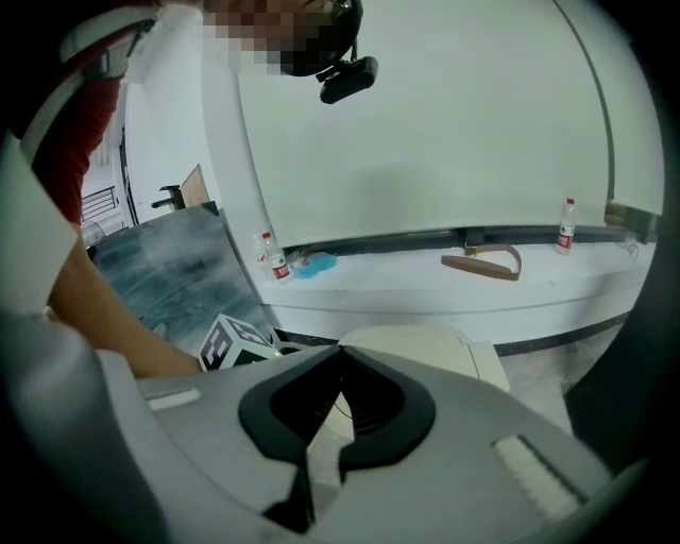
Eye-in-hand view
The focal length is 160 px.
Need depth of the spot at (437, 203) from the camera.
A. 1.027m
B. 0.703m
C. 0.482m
C. 0.482m
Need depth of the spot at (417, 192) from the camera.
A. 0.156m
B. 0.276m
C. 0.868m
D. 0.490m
D. 0.490m
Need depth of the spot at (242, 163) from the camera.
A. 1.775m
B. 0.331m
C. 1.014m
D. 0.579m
D. 0.579m
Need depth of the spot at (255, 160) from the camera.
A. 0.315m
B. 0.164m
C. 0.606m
C. 0.606m
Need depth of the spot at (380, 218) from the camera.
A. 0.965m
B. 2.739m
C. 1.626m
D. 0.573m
D. 0.573m
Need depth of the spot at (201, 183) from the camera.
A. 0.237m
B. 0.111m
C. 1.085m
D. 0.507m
D. 0.507m
